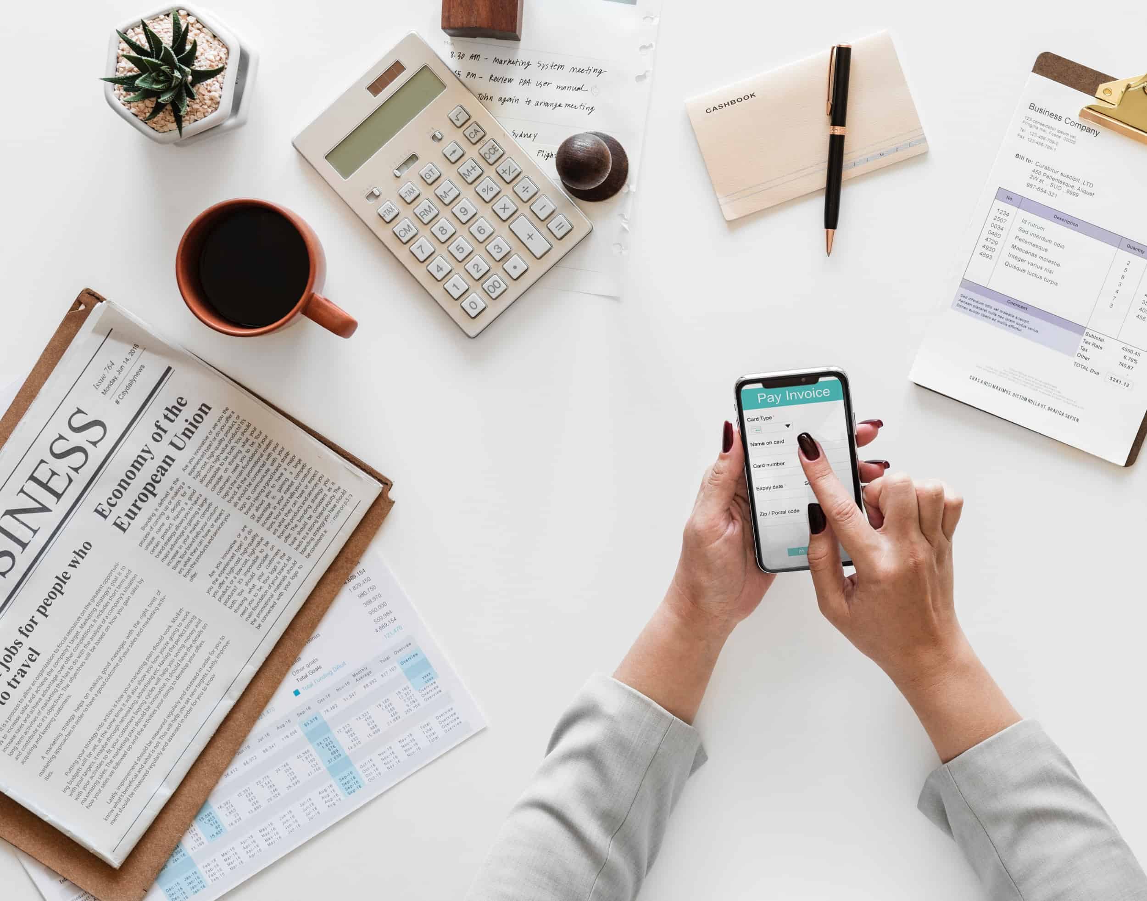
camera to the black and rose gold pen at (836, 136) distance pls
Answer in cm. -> 68.7 cm
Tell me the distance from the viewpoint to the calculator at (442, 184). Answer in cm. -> 69.7 cm
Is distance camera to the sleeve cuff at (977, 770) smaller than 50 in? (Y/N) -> Y
